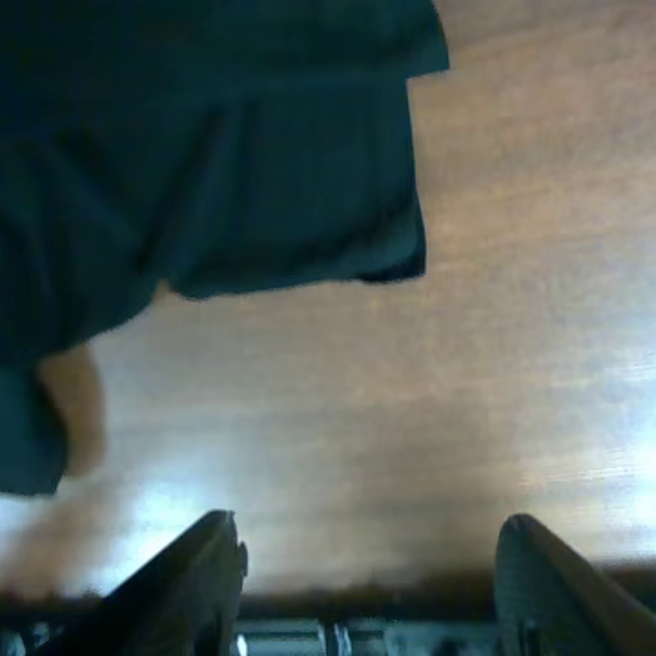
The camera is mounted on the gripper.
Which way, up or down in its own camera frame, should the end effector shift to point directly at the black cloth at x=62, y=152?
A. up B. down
A
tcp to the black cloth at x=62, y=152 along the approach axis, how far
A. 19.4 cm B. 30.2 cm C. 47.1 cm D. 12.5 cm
B
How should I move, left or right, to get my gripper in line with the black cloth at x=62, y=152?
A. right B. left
B
